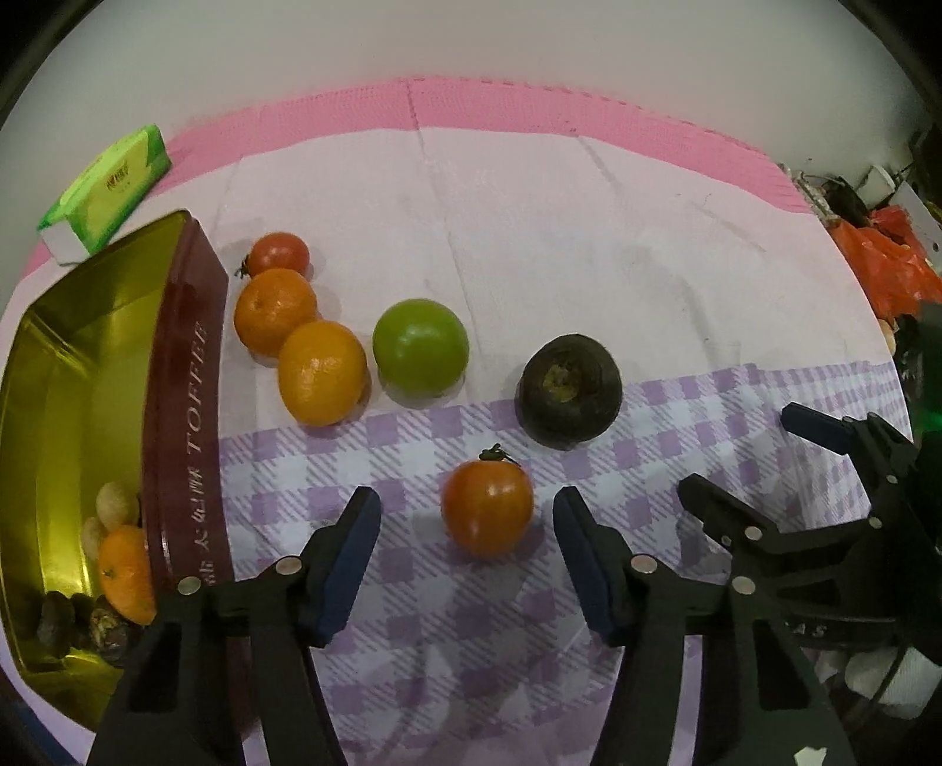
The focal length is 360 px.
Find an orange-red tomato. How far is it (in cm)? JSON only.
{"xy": [488, 493], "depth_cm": 10.7}
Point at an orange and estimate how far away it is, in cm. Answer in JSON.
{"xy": [279, 299], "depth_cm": 12.6}
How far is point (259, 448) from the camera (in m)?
0.13
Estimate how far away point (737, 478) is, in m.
0.15
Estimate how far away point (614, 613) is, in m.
0.06
